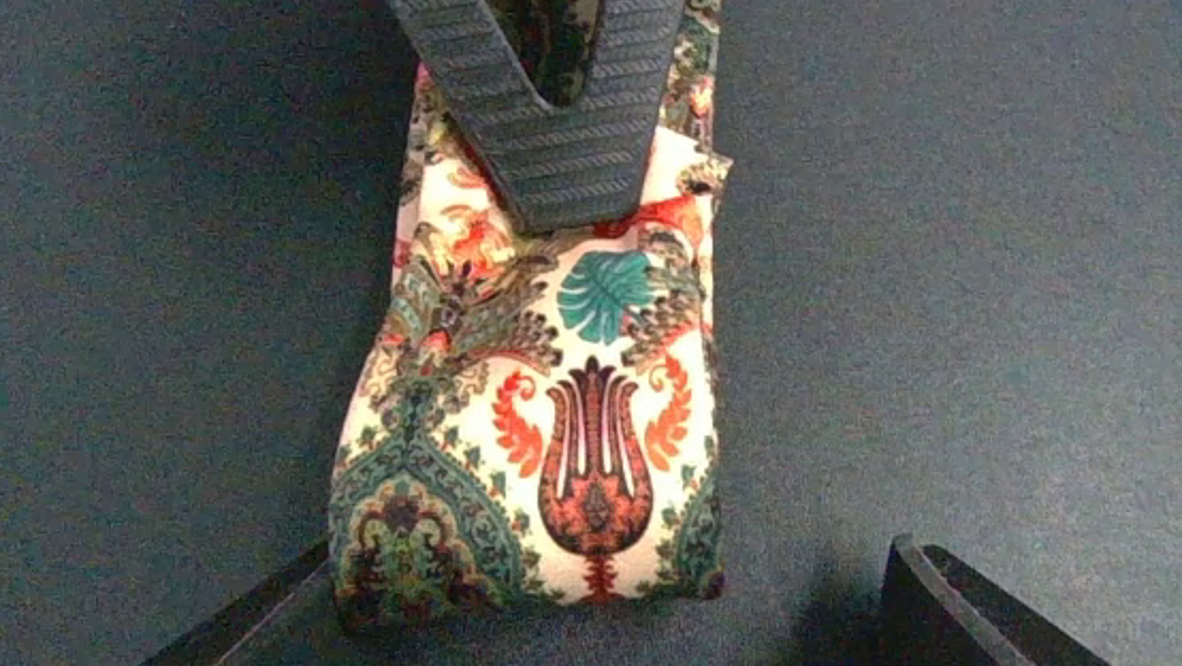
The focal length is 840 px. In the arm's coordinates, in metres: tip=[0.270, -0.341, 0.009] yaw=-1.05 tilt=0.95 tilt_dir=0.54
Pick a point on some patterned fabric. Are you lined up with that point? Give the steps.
Patterned fabric: at (530, 447)
Where the gripper would land if lowered vertically: (630, 594)
Gap right in the image ≈ -0.010 m
Gap up in the image ≈ 0.010 m
Image right, in the arm's axes = (cos(yaw), sin(yaw)) = (cos(-1.05), sin(-1.05)) = (0.498, -0.867)
Image up, in the arm's axes = (-sin(yaw), cos(yaw)) = (0.867, 0.498)
Move = gap right × image right + gap up × image up = -0.010 × (0.498, -0.867) + 0.010 × (0.867, 0.498) = (0.004, 0.014) m
Goal = tip + move = (0.270, -0.341) + (0.004, 0.014) = (0.274, -0.327) m
Distance to move = √(0.004² + 0.014²) = 0.015 m
Lined up (within 0.02 m)? 0.015 < 0.02, so yes
